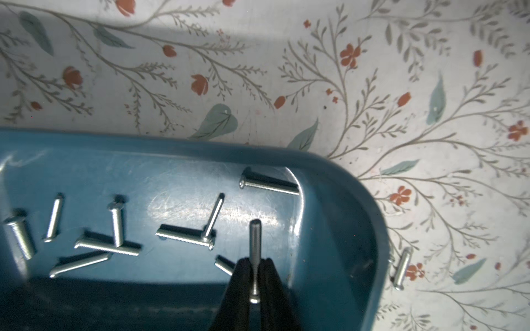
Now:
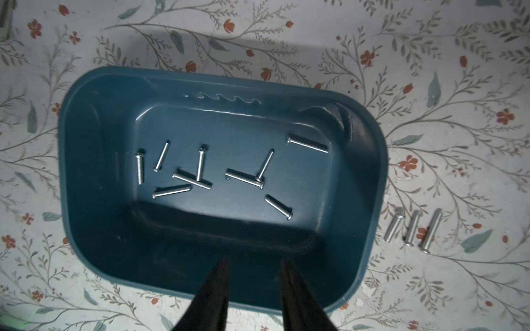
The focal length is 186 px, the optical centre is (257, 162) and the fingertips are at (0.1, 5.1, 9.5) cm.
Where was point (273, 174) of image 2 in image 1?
[226, 226]
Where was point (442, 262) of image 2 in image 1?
[431, 296]
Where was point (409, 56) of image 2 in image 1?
[408, 51]
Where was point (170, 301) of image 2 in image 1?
out of view
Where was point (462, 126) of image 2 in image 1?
[466, 145]
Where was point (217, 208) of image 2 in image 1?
[154, 275]
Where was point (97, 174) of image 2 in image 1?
out of view
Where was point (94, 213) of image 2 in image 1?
out of view
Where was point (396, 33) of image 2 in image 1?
[391, 16]
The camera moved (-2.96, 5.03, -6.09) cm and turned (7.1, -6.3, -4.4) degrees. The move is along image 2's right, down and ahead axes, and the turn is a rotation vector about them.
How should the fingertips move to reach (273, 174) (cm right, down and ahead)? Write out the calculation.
Same point in image 1: (226, 226)
Lens distortion: small
With the camera's turn undone = (226, 226) rotated by (-7.1, 6.3, 4.4) degrees = (240, 250)
Disparity in y = 250 - 174 = 76 px
Pixels from centre = 250 - 162 = 88 px
Depth = (focal length * move down - pixels from centre * move ahead) / disparity = (186 * 5.03 - 88 * (-6.09)) / 76 = (935.58 - (-535.92)) / 76 = 1471.5 / 76 = 19.4 cm
Right of the camera = (x - centre x) * depth / focal length = (273 - 257) * 19.4 / 186 = 1.7 cm
Down from the camera = (y - centre y) * depth / focal length = (174 - 162) * 19.4 / 186 = 1.3 cm
Offset = (right, down, depth) - fingertips = (1.7, 1.3, 19.4) - (0.1, 5.1, 9.5) = (1.6, -3.8, 9.9) cm
Between the fingers? no
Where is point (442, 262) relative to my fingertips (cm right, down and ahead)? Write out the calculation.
Same point in image 1: (431, 296)
Lens distortion: small
With the camera's turn undone = (431, 296) rotated by (-7.1, 6.3, 4.4) degrees = (485, 374)
Disparity in y = 374 - 262 = 112 px
Pixels from centre = 374 - 162 = 212 px
Depth = (focal length * move down - pixels from centre * move ahead) / disparity = (186 * 5.03 - 212 * (-6.09)) / 112 = (935.58 - (-1291.08)) / 112 = 2226.66 / 112 = 19.9 cm
Right of the camera ~ 19.9 cm
Down from the camera ~ 10.0 cm
Offset = (right, down, depth) - fingertips = (19.9, 10.0, 19.9) - (0.1, 5.1, 9.5) = (19.8, 4.9, 10.4) cm
Between the fingers? no
